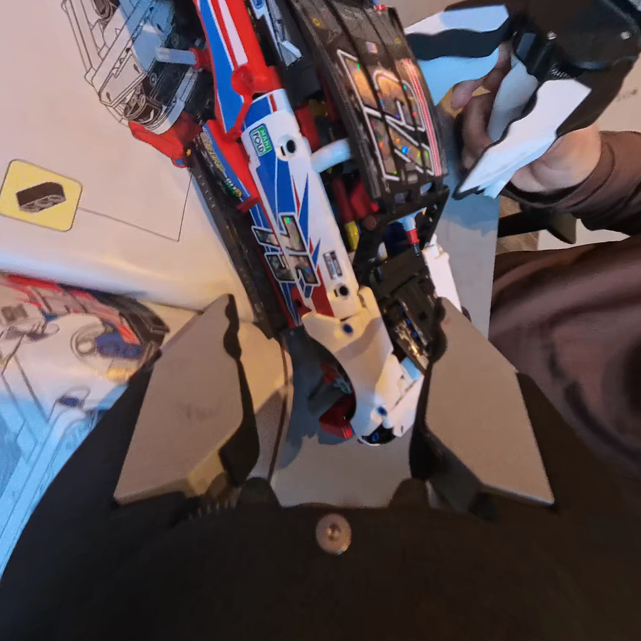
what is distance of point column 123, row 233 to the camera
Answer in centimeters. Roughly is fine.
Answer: approx. 12 centimeters
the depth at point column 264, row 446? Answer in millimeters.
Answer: approx. 147 millimeters
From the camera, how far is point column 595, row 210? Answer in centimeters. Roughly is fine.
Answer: approx. 35 centimeters
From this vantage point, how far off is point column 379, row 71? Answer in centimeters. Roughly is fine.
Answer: approx. 13 centimeters
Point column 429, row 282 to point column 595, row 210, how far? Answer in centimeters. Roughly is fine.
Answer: approx. 33 centimeters
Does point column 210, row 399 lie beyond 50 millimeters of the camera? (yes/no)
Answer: yes
